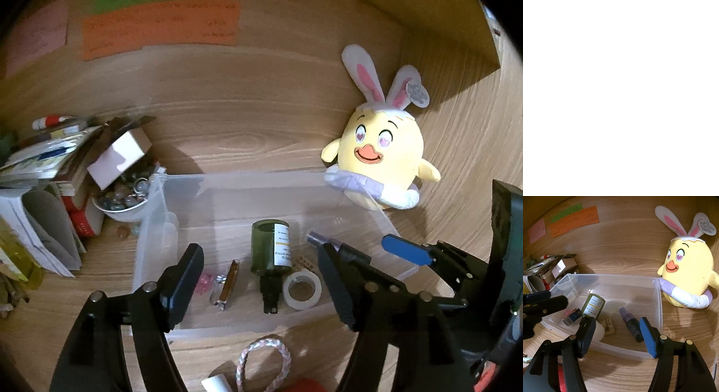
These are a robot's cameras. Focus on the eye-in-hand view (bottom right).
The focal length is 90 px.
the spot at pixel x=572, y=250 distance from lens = 28.6 centimeters
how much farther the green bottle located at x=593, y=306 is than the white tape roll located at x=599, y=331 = 2.4 centimeters
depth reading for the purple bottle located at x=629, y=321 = 17.4 centimeters
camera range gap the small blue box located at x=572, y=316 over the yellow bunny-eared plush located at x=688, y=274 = 5.1 centimeters
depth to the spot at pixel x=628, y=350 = 8.9 centimeters
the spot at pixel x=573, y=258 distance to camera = 30.7 centimeters
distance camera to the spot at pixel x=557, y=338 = 17.1 centimeters
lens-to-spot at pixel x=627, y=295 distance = 24.7 centimeters
